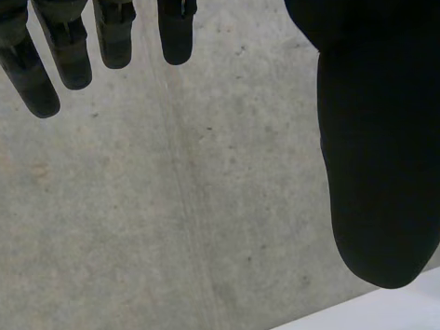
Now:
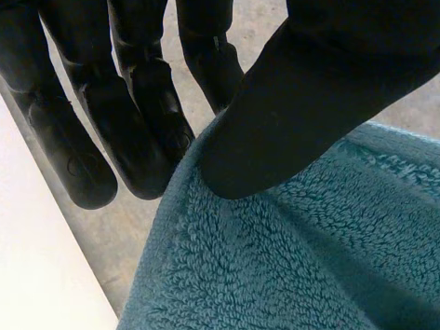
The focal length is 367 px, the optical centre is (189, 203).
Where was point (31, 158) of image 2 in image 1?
out of view
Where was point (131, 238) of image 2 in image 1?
out of view
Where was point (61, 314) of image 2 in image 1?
out of view
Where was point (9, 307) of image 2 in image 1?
out of view
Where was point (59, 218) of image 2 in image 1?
out of view
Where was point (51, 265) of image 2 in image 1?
out of view
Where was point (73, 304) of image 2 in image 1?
out of view
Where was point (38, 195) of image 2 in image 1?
out of view
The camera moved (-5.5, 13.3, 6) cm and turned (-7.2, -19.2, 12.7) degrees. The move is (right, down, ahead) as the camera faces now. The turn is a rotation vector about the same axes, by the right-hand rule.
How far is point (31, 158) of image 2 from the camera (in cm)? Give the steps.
In image 1: out of view, so can't triangulate
Depth ≈ 63.7 cm
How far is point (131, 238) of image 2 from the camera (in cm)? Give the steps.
In image 1: out of view, so can't triangulate
Depth ≈ 65.6 cm
